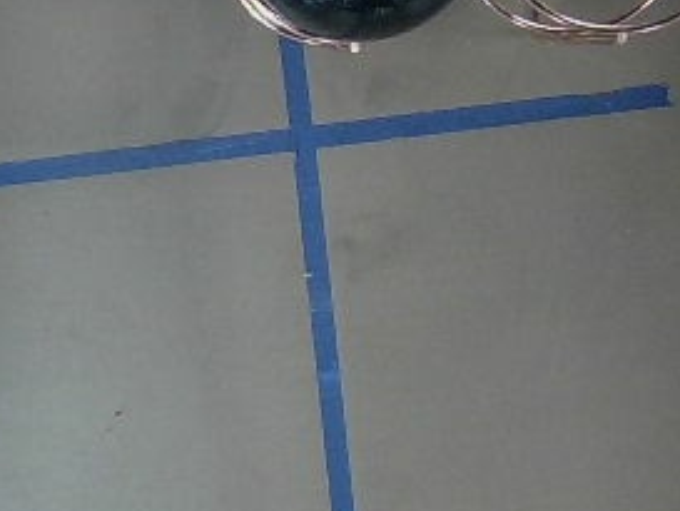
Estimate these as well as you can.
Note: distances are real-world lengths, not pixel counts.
Compute the norm of the vector from point (90, 464) to point (661, 200). -> 27.0 cm
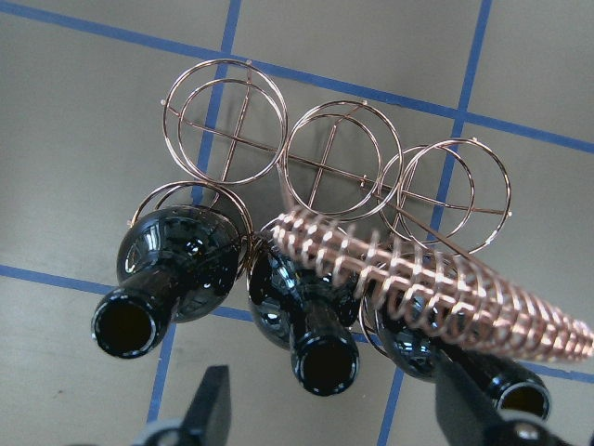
Compute the norm of the vector from point (199, 212) to point (146, 209). -> 16.9 cm
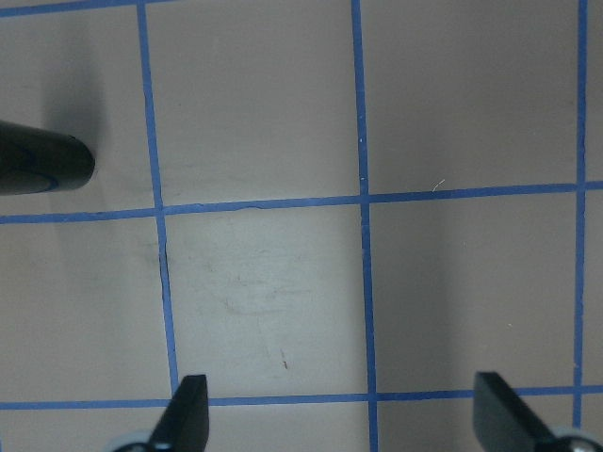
Compute the norm of the vector from point (194, 414) to point (423, 125). -> 42.9 cm
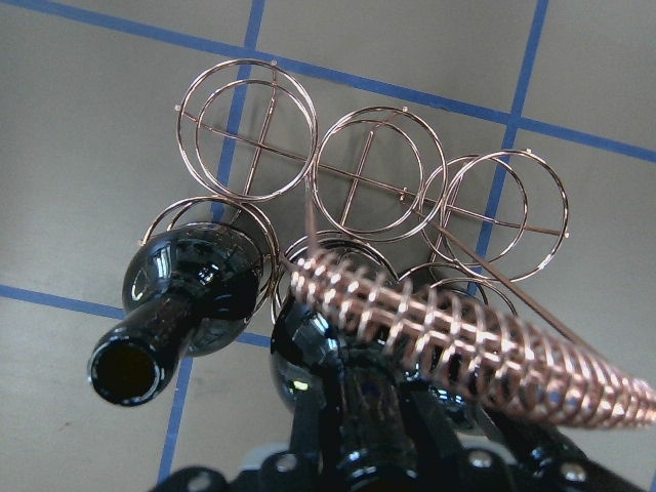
Compute the norm of the vector from point (145, 106) to point (195, 78). -> 4.8 cm
